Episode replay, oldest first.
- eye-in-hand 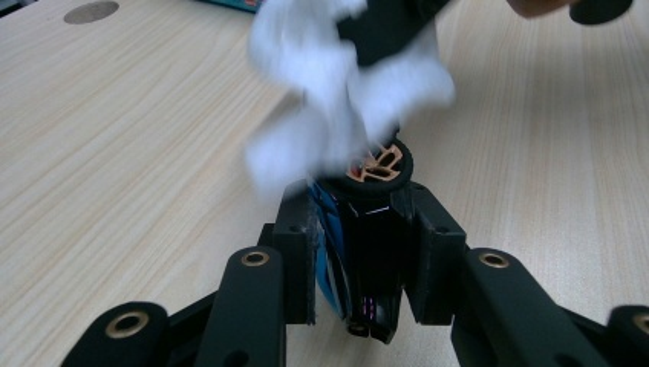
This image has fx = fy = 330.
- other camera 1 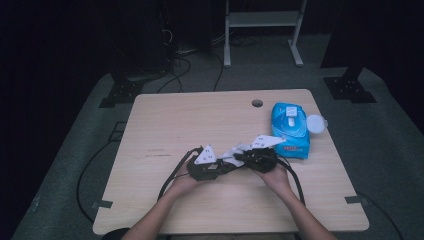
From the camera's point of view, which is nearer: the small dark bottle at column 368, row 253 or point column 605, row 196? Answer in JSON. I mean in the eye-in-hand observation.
{"result": "small dark bottle at column 368, row 253"}

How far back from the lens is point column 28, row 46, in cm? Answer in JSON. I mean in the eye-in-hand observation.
{"result_cm": 28}

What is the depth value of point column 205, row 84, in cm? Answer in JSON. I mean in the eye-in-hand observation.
{"result_cm": 23}

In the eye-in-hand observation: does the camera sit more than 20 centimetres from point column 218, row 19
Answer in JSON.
{"result": true}

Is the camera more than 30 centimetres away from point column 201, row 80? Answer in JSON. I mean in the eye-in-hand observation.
{"result": false}

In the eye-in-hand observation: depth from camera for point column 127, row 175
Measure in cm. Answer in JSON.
{"result_cm": 18}

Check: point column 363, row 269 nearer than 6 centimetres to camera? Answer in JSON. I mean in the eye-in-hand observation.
{"result": false}

